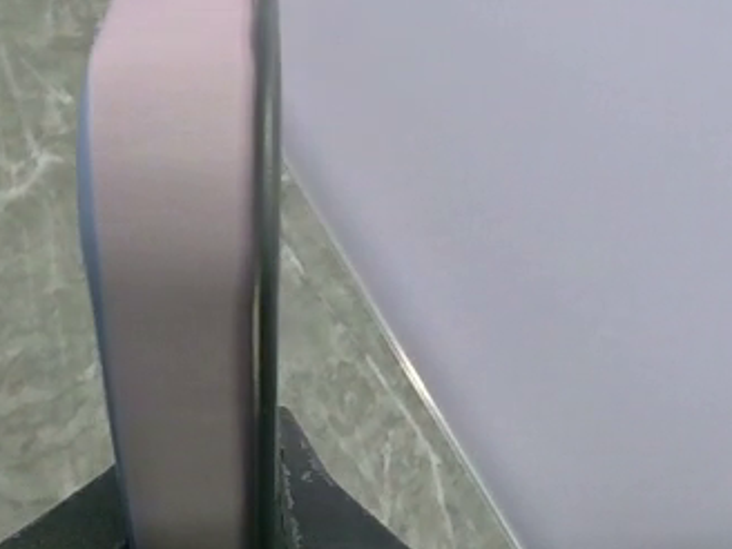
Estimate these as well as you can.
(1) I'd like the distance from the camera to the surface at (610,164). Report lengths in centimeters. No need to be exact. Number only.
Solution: 69
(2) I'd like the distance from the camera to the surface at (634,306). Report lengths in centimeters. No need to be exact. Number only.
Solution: 69
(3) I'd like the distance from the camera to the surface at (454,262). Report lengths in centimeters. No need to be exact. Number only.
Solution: 77
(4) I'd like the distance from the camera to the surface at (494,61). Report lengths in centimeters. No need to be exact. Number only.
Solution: 73
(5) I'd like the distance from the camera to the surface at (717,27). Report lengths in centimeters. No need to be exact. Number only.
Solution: 64
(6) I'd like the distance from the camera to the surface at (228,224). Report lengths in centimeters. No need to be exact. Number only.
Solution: 6
